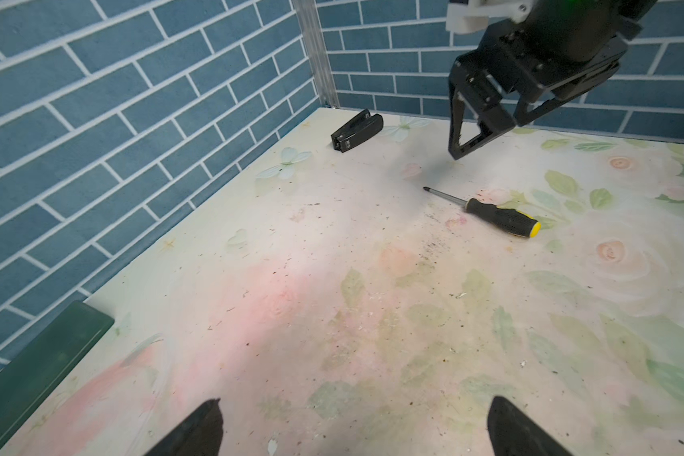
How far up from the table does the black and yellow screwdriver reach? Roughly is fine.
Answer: 0.02 m
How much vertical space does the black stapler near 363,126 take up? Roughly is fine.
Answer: 0.03 m
